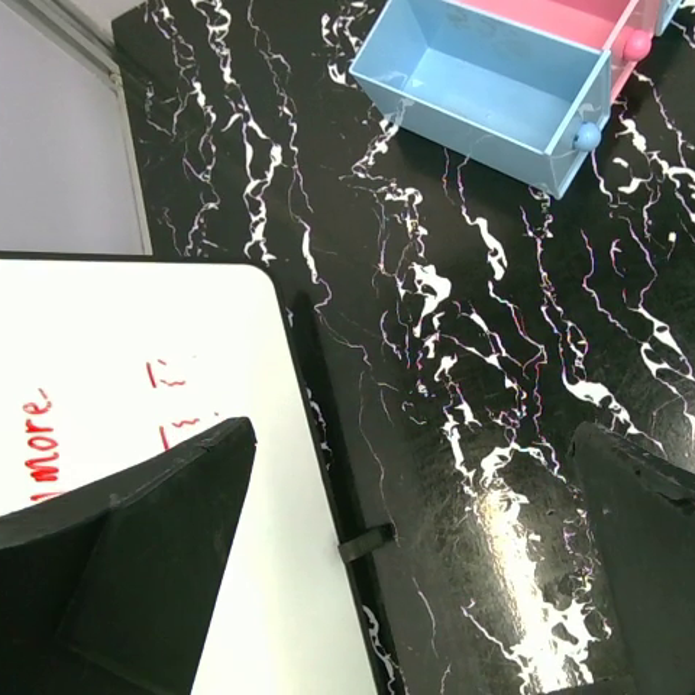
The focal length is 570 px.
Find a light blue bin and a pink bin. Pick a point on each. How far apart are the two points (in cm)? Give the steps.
Light blue bin: pixel (510, 94), depth ≈ 43.8 cm
Pink bin: pixel (618, 28), depth ≈ 34.8 cm
Gap across the image ≈ 5.4 cm
Depth gap = 43.8 - 34.8 = 9.0 cm
Total distance = √(gap across the image² + depth gap²) = √(5.4² + 9.0²) = 10.5 cm
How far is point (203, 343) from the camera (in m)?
0.39
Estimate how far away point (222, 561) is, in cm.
12.6
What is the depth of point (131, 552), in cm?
8.6
